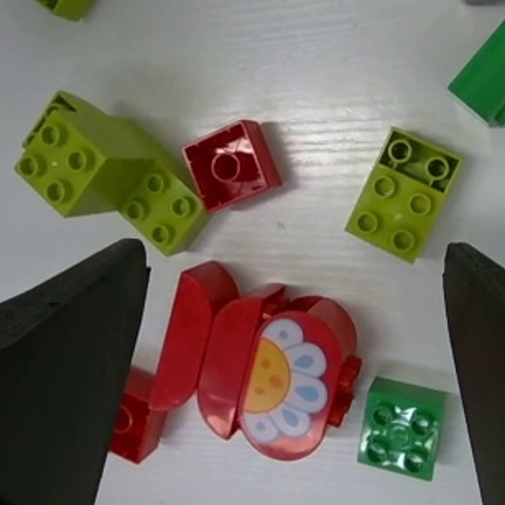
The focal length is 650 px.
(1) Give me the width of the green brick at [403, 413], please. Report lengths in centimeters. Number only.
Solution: 3.0
